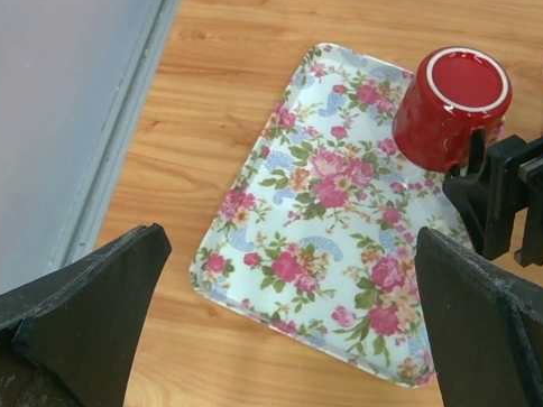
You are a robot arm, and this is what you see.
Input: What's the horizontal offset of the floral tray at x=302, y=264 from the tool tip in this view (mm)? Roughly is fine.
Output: Right by 12 mm.
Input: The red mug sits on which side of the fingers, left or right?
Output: Right.
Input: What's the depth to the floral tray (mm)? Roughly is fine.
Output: 419 mm.
